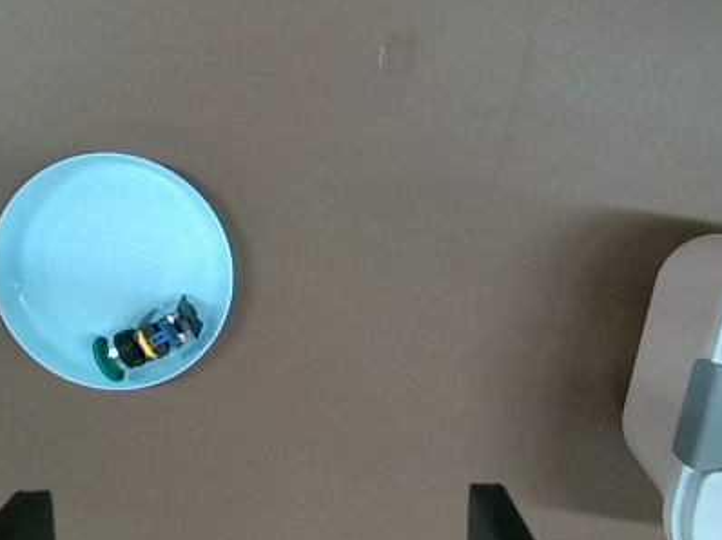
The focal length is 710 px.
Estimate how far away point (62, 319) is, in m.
0.558
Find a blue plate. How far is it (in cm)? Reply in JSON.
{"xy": [106, 236], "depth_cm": 54.7}
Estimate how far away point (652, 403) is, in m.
0.500
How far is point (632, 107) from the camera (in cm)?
53.0
